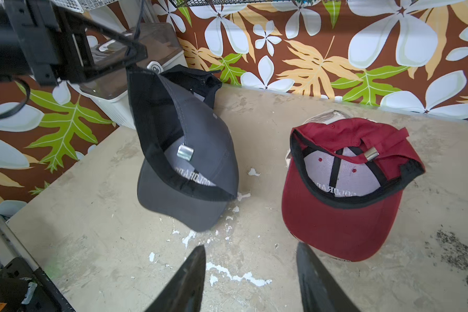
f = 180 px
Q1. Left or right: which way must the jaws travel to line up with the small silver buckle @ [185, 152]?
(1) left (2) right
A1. 1

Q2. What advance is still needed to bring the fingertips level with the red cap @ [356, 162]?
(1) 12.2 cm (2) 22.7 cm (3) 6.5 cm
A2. 2

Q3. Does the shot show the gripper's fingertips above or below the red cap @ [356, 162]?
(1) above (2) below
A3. 2

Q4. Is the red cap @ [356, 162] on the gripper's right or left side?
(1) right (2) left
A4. 1

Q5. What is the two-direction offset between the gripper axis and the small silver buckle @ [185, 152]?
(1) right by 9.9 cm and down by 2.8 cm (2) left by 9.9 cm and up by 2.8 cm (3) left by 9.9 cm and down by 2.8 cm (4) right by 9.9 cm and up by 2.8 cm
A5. 3

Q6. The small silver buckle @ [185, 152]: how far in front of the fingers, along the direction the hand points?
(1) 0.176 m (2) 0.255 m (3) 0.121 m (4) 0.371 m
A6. 1

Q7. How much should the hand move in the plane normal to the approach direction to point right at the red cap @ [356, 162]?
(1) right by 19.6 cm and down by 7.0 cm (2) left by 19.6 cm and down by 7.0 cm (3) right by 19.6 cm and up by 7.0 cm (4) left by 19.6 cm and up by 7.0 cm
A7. 1

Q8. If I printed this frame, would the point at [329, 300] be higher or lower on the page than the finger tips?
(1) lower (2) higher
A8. 1

